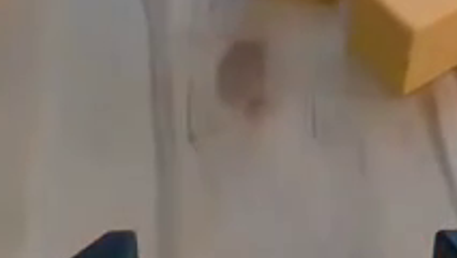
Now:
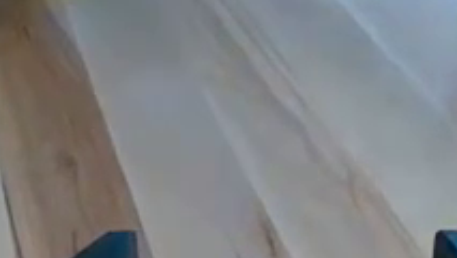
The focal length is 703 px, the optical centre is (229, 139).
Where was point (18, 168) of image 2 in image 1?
out of view
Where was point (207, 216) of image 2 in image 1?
out of view
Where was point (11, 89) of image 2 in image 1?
out of view
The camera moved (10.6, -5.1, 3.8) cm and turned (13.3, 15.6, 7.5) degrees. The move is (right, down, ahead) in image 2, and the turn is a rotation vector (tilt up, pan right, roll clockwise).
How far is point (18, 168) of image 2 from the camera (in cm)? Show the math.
In image 1: out of view, so can't triangulate
Depth ≈ 26.6 cm
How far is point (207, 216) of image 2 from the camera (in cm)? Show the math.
In image 1: out of view, so can't triangulate
Depth ≈ 25.1 cm
